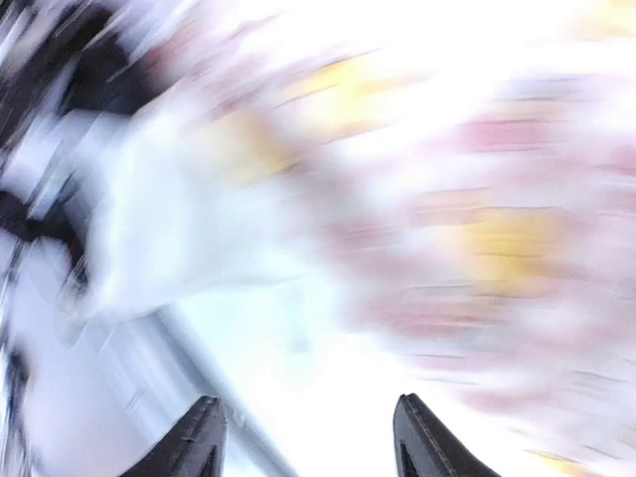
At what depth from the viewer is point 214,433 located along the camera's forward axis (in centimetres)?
9.0

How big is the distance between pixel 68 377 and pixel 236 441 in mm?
291

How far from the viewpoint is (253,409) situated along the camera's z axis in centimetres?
27.0

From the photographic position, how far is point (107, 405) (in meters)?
0.33

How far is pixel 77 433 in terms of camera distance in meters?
0.35

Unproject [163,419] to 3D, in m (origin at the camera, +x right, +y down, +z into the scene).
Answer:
(-0.150, 0.184, 0.294)

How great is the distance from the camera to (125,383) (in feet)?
1.05

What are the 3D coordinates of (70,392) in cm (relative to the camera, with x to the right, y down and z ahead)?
(-33.7, 21.4, 36.4)

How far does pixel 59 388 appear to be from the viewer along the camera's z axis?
378mm

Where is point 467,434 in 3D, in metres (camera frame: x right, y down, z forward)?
(0.104, 0.129, 0.185)

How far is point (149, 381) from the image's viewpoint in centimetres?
31.0

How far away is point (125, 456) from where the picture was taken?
1.002ft

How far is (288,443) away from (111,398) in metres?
0.23

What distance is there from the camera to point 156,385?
30.6 cm

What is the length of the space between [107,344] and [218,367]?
164mm
